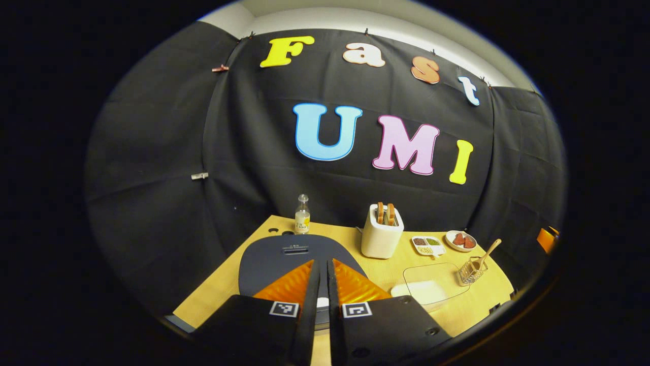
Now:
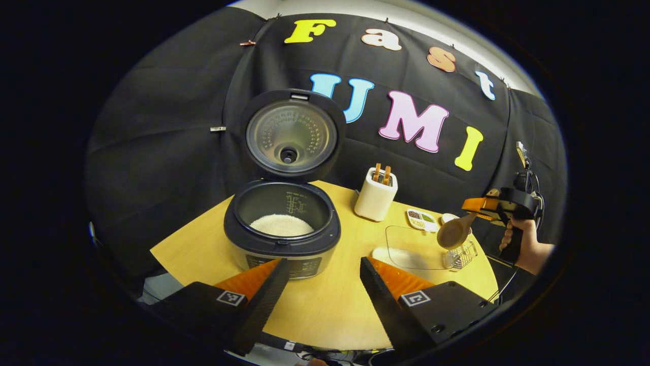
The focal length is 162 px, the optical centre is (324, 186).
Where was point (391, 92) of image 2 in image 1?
[380, 118]
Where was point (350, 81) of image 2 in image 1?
[337, 110]
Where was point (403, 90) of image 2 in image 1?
[392, 113]
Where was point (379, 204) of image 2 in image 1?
[388, 245]
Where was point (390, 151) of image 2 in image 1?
[386, 181]
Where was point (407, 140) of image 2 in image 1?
[402, 167]
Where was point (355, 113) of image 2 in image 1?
[346, 146]
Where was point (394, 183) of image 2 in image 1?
[400, 221]
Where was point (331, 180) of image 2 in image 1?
[329, 221]
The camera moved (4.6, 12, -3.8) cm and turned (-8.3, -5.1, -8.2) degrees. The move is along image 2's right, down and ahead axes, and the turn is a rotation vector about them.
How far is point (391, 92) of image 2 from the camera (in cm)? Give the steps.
Same point in image 1: (380, 118)
Lens distortion: too large to triangulate
Estimated depth ≈ 64.9 cm
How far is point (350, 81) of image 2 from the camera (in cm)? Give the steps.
Same point in image 1: (337, 110)
Lens distortion: too large to triangulate
Estimated depth ≈ 66.7 cm
